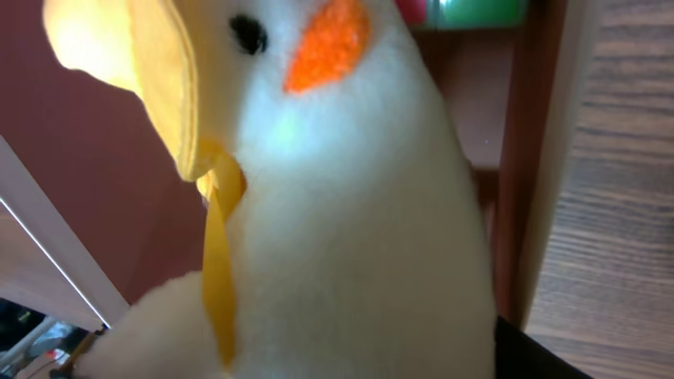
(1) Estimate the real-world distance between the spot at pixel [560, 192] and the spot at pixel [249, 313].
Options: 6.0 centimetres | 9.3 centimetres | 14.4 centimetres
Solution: 14.4 centimetres
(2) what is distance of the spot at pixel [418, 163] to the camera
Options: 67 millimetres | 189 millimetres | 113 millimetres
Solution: 67 millimetres
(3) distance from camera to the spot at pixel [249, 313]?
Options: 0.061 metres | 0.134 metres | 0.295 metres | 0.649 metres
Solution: 0.061 metres
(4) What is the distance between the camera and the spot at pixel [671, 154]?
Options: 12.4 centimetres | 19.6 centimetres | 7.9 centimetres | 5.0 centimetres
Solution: 12.4 centimetres
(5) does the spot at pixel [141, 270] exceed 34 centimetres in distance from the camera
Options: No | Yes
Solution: No
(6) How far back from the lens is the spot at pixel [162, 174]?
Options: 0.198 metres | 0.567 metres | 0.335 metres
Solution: 0.198 metres
